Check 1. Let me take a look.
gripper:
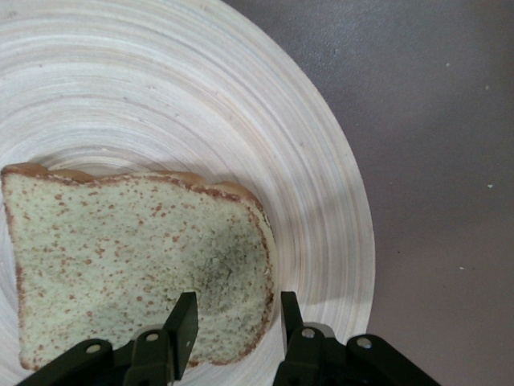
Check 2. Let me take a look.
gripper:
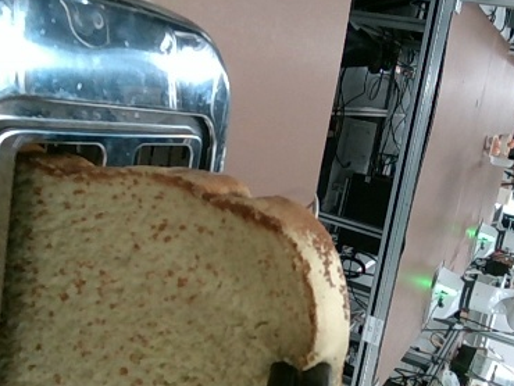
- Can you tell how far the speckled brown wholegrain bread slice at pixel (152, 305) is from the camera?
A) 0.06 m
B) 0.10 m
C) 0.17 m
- C) 0.17 m
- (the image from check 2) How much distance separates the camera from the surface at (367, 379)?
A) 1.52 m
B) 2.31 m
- A) 1.52 m
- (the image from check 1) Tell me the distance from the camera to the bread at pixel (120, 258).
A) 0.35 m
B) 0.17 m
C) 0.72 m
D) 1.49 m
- B) 0.17 m
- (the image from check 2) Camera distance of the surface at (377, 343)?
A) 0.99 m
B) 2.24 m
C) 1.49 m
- C) 1.49 m
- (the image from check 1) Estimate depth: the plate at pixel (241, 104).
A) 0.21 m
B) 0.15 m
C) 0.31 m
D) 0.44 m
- B) 0.15 m
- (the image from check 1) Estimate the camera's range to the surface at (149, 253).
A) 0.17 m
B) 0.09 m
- A) 0.17 m
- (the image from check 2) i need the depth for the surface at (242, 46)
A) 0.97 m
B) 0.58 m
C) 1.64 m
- B) 0.58 m
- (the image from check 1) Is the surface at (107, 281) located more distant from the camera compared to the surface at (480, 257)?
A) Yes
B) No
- B) No
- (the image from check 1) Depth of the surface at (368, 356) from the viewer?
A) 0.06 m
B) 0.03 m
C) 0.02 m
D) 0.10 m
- D) 0.10 m
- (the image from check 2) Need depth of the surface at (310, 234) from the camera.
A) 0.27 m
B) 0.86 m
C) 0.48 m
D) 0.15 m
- D) 0.15 m
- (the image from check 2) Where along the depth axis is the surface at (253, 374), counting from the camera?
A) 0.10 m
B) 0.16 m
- B) 0.16 m
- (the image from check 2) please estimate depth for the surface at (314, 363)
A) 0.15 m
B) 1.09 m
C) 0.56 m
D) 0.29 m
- A) 0.15 m
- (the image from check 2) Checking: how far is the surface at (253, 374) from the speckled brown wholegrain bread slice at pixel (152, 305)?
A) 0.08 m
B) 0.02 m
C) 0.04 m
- C) 0.04 m
